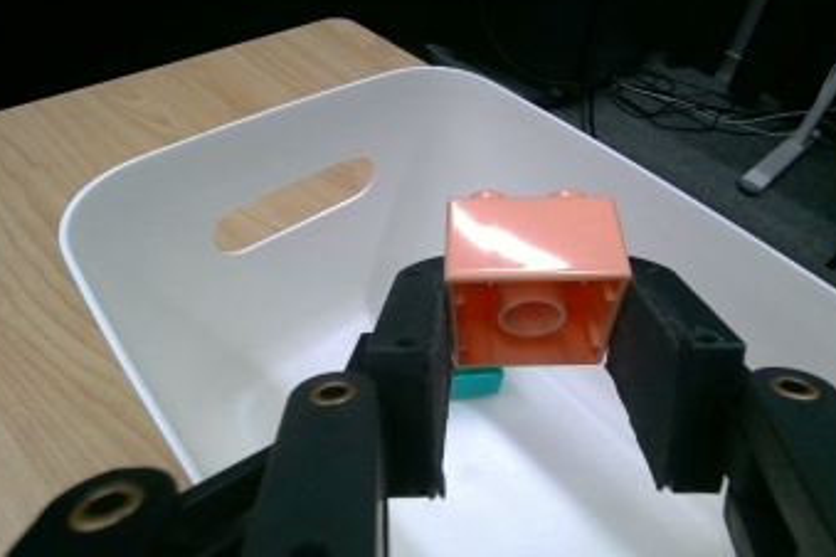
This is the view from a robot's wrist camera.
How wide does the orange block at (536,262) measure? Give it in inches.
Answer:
1.2 in.
